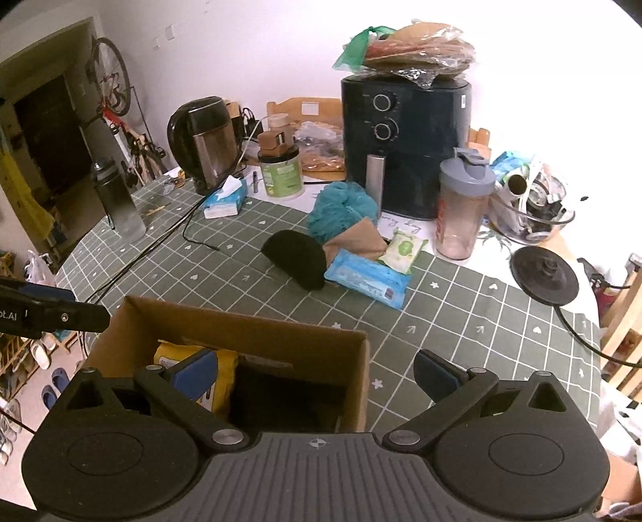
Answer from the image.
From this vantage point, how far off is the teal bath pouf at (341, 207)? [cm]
Roughly 48.1 cm from the viewpoint.
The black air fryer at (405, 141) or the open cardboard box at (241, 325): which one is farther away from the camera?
The black air fryer lies farther out.
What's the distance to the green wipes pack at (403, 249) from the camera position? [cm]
I'd say 48.2 cm.
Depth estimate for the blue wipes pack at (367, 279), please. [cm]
Around 44.3 cm.
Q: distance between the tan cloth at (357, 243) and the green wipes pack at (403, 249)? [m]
Estimated: 0.078 m.
